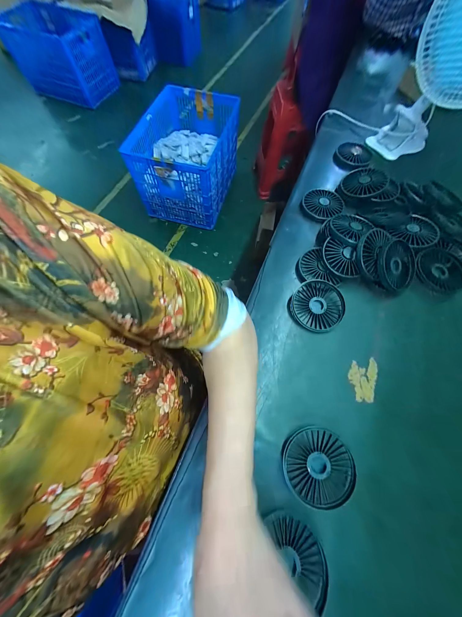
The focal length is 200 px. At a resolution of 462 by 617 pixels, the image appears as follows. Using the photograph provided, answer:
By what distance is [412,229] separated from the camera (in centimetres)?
37.9

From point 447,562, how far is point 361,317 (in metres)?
0.287

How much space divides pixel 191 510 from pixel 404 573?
250 millimetres

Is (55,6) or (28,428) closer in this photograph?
(28,428)

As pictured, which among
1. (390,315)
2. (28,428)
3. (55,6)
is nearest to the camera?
(28,428)

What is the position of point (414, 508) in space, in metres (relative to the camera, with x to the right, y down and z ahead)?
(0.217, 0.236, 0.239)

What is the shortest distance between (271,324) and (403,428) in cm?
22.7

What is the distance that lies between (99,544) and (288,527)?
0.646 ft

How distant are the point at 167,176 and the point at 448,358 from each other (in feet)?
4.021

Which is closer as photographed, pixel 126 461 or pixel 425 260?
pixel 126 461

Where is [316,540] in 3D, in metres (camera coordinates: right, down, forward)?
(0.098, 0.265, 0.231)

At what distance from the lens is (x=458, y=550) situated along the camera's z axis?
0.217 metres

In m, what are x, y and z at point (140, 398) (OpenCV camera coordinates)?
(-0.084, 0.083, 0.187)

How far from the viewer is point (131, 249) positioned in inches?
6.47

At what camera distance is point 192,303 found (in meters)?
0.209

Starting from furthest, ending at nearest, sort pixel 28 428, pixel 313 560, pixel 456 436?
pixel 456 436 > pixel 313 560 > pixel 28 428

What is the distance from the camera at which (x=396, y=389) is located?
0.301 metres

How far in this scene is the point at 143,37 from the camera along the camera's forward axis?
1.259 meters

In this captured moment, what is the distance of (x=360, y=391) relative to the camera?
11.87 inches

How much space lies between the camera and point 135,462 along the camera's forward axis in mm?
188

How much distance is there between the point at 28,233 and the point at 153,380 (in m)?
0.150

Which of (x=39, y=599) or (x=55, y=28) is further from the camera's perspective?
(x=55, y=28)

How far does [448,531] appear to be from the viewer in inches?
8.88
